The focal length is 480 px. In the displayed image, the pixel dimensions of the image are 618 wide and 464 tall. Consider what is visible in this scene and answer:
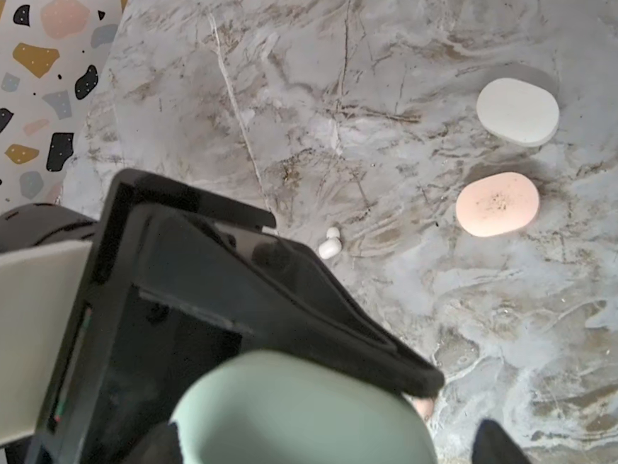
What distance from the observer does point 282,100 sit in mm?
475

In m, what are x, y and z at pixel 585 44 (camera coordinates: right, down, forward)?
(0.210, -0.133, 0.339)

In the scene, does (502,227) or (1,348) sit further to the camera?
(502,227)

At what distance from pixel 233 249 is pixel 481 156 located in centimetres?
29.8

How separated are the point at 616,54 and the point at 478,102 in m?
0.103

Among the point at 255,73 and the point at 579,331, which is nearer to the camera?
the point at 579,331

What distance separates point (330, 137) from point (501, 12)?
0.179 meters

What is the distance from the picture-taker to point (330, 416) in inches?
4.24

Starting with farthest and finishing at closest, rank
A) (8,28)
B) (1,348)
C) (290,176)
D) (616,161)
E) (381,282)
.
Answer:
(8,28)
(290,176)
(381,282)
(616,161)
(1,348)

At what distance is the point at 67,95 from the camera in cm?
67.3

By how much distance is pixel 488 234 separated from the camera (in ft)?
1.146

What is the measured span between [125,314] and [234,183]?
1.230 ft

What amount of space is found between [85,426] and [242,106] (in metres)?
0.407

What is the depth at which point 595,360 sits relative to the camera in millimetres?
333

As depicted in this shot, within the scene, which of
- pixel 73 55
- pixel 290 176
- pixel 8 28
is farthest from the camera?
pixel 73 55

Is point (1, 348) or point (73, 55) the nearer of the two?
point (1, 348)

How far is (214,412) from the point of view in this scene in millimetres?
114

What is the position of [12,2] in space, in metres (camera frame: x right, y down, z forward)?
(-0.366, -0.267, 0.575)

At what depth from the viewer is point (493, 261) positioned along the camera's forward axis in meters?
0.369

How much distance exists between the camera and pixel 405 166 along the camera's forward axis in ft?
1.339

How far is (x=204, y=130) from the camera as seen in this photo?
52.6 centimetres

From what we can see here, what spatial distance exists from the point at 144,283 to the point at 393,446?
73 mm

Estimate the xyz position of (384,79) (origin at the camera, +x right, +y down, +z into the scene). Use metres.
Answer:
(0.069, -0.131, 0.421)
